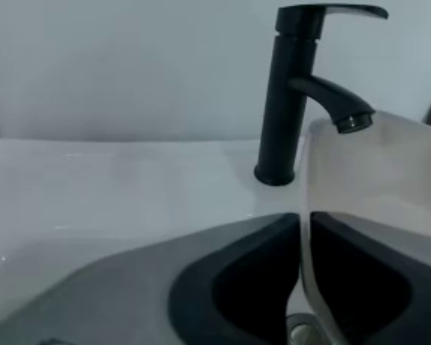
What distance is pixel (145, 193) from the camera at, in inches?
approximately 9.2 inches
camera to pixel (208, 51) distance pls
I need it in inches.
approximately 9.9 inches
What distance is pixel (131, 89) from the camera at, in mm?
approximately 274 millimetres
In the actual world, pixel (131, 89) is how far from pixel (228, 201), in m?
approximately 0.175 metres
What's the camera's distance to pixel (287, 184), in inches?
approximately 9.4 inches
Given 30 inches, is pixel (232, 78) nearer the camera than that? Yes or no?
yes
